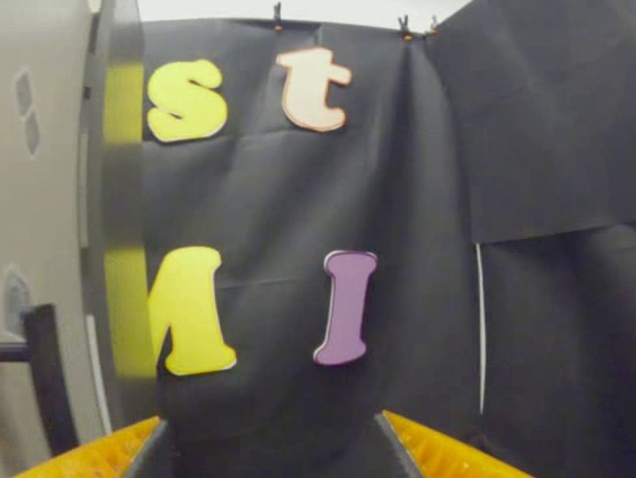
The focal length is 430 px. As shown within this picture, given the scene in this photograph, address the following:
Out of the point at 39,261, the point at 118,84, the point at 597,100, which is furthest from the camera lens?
the point at 597,100

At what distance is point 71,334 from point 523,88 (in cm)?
91.9

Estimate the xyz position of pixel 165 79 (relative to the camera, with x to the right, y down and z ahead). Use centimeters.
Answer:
(-35.5, -44.5, 90.3)

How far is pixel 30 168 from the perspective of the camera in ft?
0.699

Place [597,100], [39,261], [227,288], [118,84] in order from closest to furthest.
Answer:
[39,261], [118,84], [597,100], [227,288]

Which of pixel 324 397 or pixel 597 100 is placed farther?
pixel 324 397

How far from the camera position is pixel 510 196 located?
84.9 cm

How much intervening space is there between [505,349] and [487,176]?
44.9 cm

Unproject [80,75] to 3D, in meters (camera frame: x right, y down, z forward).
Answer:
(-0.221, -0.184, 0.329)

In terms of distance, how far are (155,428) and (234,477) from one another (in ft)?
2.893

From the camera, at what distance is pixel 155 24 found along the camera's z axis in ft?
3.013

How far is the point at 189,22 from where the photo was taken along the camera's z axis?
94.3 cm

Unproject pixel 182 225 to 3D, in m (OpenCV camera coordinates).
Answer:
(-0.291, -0.036, 0.876)

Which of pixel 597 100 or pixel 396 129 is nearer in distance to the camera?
pixel 597 100

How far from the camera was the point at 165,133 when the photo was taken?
89.1 cm

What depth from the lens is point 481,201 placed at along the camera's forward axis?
93.8 cm

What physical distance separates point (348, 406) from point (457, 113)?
846 millimetres

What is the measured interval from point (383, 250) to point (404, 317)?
0.181 meters

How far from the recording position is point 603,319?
2.070 ft

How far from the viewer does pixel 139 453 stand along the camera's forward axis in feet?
0.358

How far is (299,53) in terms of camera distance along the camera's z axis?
98.8 cm

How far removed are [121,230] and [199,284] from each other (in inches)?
17.54

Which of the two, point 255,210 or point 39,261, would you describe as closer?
point 39,261
